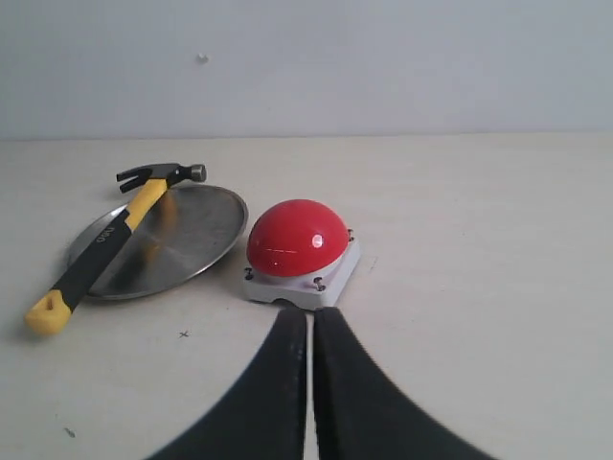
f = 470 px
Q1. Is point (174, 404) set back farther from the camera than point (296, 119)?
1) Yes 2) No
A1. 2)

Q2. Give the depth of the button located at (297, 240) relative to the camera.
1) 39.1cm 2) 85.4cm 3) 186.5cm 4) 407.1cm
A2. 1)

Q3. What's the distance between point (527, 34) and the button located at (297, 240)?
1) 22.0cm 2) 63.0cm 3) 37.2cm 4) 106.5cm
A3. 3)

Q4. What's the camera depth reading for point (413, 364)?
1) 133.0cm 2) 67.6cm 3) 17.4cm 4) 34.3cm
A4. 4)

